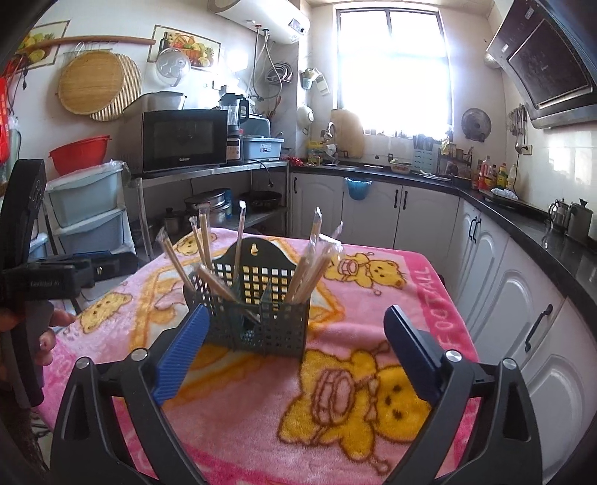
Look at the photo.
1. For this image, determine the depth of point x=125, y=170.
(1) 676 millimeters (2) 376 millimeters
(1) 676 millimeters
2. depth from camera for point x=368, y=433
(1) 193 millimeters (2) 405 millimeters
(1) 193 millimeters
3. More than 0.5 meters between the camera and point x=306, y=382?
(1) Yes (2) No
(2) No
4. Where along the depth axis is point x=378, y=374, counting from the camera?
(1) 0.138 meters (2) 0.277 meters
(2) 0.277 meters
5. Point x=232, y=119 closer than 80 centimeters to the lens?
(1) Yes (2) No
(2) No
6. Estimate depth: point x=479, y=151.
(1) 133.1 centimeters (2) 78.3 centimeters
(1) 133.1 centimeters
